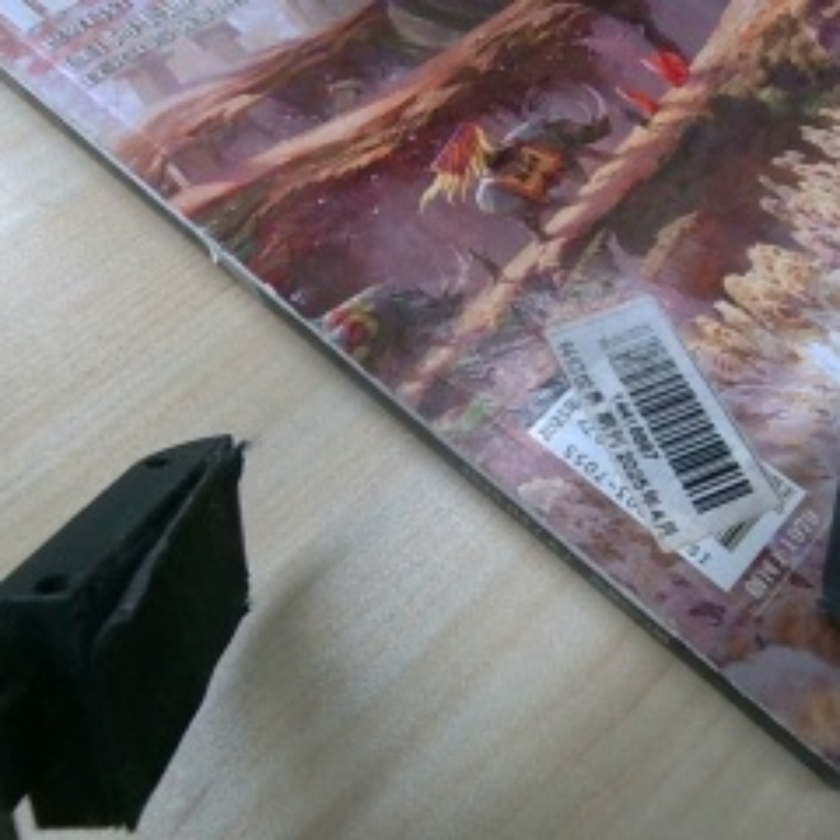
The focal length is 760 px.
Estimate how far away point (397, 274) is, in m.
0.127
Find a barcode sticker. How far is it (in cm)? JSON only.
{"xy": [670, 435], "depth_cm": 11.1}
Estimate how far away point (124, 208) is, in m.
0.146
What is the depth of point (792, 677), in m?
0.094
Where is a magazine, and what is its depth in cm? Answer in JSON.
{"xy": [673, 236], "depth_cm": 12.9}
